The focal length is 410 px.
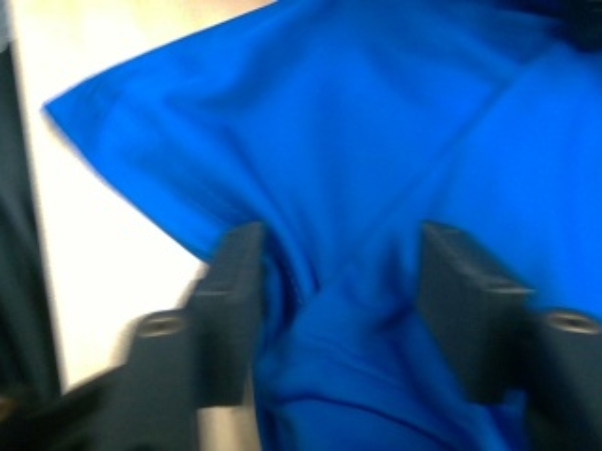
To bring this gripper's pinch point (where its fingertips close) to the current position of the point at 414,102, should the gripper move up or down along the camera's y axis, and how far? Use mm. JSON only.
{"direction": "up", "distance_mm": 43}

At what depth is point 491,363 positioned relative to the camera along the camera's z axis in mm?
68

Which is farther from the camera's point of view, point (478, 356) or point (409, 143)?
point (409, 143)

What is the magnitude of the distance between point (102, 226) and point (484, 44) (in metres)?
0.121

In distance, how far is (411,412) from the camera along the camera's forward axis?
0.087m

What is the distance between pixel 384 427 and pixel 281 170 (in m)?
0.064

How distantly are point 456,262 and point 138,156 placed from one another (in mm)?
81

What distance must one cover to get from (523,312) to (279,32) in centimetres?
9.8

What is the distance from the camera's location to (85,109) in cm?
11.0

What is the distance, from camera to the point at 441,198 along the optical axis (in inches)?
4.06

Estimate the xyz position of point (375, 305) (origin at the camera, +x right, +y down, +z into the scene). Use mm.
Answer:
(17, 19, 95)

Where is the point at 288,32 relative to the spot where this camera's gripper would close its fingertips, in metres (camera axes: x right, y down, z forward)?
(-0.013, -0.065, 0.007)

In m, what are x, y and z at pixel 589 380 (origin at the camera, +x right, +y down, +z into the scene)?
(0.037, 0.020, 0.051)

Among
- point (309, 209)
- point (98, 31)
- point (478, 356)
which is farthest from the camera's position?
point (98, 31)

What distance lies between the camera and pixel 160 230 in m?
0.101

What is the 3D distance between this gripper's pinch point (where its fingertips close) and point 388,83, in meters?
0.052

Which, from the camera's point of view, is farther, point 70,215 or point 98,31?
point 98,31

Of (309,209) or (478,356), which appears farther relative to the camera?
(309,209)

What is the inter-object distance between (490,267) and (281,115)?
6.6 cm

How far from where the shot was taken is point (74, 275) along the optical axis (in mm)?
115

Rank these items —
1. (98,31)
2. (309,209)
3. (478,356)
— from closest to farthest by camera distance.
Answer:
(478,356) < (309,209) < (98,31)

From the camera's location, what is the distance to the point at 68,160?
4.30 inches

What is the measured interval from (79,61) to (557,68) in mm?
149

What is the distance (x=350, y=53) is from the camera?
119mm

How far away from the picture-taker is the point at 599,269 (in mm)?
98

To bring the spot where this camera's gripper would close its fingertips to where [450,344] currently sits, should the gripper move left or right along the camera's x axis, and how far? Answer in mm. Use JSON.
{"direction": "right", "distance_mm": 19}

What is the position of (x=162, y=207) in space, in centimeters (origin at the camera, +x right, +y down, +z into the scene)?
(-3.4, -0.4, 10.2)
